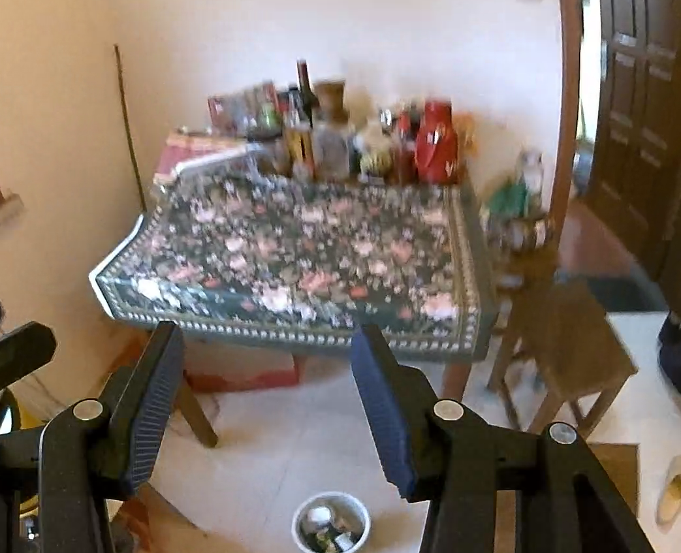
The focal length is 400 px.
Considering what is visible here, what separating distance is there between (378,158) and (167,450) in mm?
1093

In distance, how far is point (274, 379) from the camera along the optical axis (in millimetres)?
1316

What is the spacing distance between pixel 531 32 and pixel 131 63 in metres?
1.341

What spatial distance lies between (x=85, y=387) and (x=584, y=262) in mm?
2252

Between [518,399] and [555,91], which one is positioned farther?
[518,399]

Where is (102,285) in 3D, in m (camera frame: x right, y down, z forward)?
(-0.478, 0.028, 0.717)

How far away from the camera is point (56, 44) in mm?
868

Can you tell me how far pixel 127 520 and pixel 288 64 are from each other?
136.7cm

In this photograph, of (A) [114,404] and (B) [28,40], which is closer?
(A) [114,404]

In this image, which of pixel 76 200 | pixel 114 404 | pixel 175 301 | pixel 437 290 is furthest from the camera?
pixel 76 200

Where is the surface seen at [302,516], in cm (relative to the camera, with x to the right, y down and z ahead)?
(-6.3, 58.5, 85.5)

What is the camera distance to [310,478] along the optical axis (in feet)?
3.559

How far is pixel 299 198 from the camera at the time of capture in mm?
912

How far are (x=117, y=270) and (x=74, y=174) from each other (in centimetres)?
60.7

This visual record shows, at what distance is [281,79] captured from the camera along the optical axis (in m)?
1.139

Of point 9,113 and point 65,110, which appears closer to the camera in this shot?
point 9,113

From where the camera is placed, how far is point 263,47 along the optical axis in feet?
3.537

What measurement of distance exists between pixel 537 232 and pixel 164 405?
45.70 inches

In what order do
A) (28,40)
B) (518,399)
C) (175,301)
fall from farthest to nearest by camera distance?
(518,399) > (28,40) > (175,301)

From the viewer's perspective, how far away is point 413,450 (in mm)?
81

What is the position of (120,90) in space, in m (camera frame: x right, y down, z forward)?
(-0.797, -0.687, 1.211)

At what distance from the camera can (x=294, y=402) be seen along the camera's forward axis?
51.49 inches

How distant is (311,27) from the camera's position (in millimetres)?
1023
